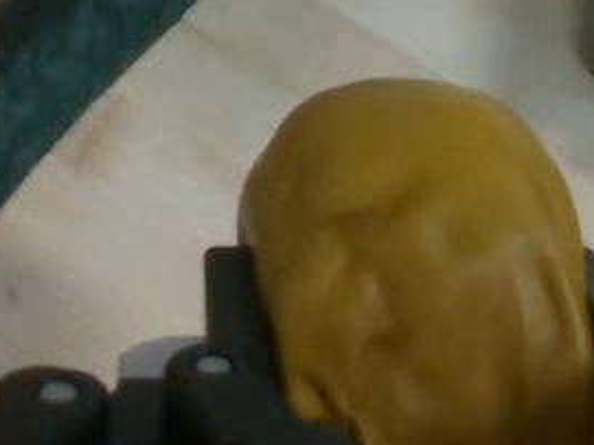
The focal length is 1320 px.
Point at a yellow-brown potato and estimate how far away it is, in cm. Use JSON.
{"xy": [408, 220], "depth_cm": 15.1}
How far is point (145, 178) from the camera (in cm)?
33.0
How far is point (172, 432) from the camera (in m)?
0.132
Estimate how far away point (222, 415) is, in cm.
12.0
